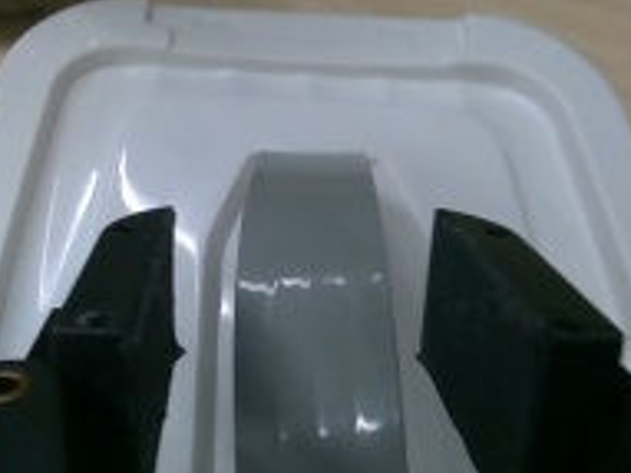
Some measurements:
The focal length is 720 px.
What depth would a depth sensor at the camera report for the handle at pixel 318,312? I need it in inches.
Answer:
I'd say 4.8 inches.
In this image, which is closer: the surface at 612,170 or the surface at 609,41?
Answer:
It's the surface at 612,170.
Tell me how far into the scene the surface at 351,438 sits, measured from the camera. I need it in inches.
Answer:
4.5 inches, roughly.
Tell me: the surface at 500,147 or the surface at 222,468, which is nearer the camera?
Answer:
The nearer one is the surface at 222,468.
